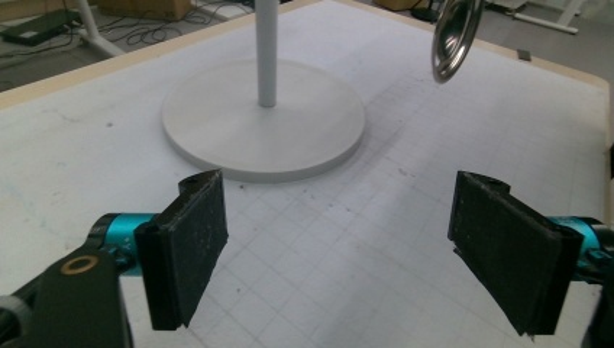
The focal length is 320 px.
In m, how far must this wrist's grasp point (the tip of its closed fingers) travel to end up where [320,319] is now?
0.113

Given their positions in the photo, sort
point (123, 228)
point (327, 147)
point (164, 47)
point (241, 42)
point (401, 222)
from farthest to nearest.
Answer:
point (241, 42), point (164, 47), point (327, 147), point (401, 222), point (123, 228)

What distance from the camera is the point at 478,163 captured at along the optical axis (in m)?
0.312

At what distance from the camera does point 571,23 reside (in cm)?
271.5

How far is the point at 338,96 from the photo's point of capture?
355mm

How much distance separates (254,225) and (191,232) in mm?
161

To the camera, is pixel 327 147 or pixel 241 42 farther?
pixel 241 42

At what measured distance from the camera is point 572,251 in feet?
0.207

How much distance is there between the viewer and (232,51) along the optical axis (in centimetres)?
43.6

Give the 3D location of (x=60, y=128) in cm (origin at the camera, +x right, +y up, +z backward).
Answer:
(-23.2, 4.3, -29.2)

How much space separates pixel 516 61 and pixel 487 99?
0.549ft

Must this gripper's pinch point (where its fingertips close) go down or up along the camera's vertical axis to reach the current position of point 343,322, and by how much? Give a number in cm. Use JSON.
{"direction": "down", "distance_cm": 8.3}

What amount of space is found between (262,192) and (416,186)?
5.34 inches

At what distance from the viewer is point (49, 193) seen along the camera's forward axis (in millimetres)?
240

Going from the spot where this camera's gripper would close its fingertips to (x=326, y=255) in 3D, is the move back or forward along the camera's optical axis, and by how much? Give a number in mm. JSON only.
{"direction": "forward", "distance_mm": 109}

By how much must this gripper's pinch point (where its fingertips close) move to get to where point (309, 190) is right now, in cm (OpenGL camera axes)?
(-0.8, -0.7, -15.2)

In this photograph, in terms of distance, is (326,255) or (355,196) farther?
(355,196)

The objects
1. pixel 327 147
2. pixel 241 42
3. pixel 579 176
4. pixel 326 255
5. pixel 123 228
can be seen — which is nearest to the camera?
pixel 123 228

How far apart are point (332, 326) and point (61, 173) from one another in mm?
244

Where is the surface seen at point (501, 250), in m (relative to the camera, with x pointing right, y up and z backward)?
(0.049, -0.019, -0.079)

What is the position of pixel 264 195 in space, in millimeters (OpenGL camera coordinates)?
(-35, -17, -257)

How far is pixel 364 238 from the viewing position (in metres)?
0.236

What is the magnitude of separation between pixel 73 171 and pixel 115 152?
35mm

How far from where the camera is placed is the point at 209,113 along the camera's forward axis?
1.018 ft

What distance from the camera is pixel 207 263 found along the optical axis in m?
0.086

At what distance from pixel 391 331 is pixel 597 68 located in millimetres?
2760

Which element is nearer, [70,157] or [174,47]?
[70,157]
